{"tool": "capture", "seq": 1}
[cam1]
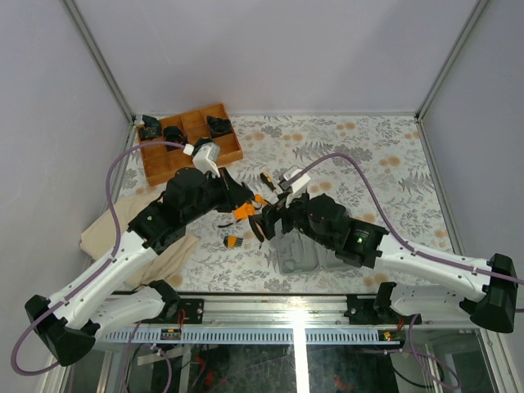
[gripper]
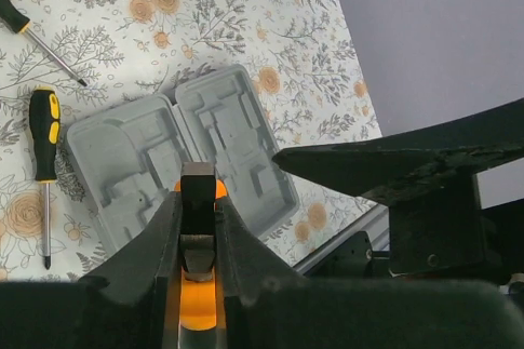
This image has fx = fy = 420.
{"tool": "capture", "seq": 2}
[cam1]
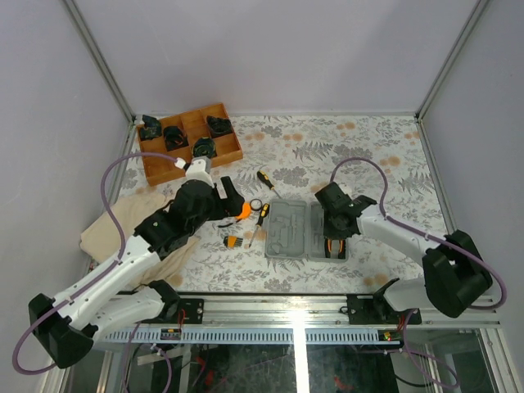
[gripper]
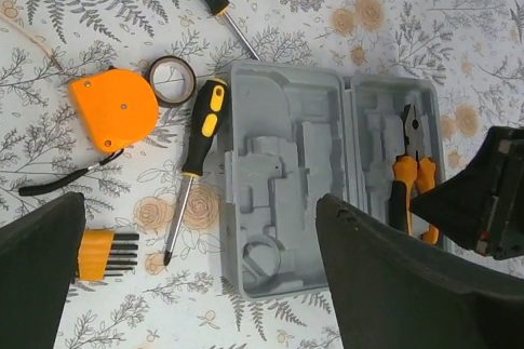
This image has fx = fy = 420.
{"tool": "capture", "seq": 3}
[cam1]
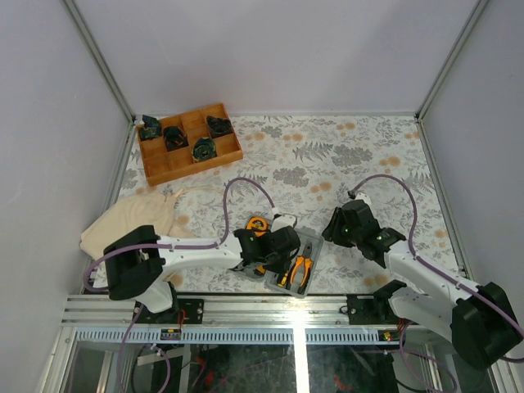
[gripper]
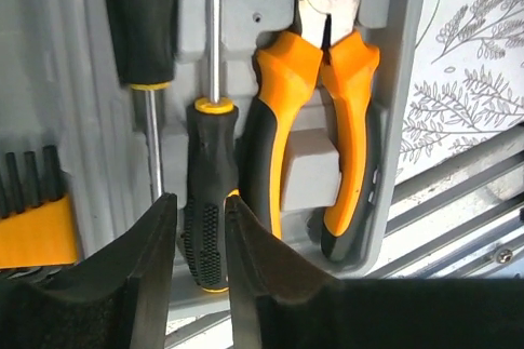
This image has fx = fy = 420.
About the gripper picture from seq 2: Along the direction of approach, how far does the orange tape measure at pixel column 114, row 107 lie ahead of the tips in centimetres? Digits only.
14.4
